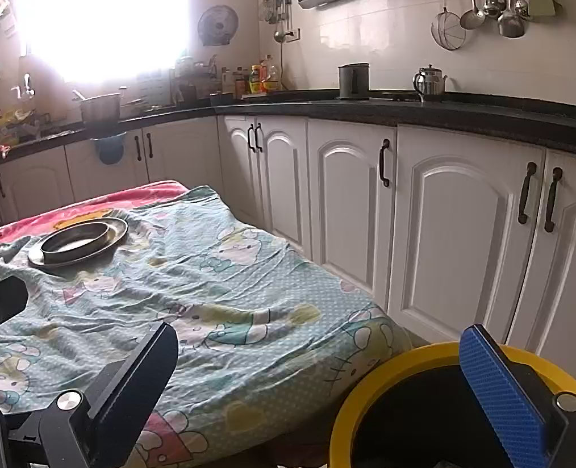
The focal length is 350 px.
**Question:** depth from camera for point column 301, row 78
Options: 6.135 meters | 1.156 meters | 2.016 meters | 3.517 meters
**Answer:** 2.016 meters

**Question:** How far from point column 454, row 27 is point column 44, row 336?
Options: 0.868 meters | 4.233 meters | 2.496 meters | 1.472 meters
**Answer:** 1.472 meters

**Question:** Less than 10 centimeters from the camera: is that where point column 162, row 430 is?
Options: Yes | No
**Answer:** No

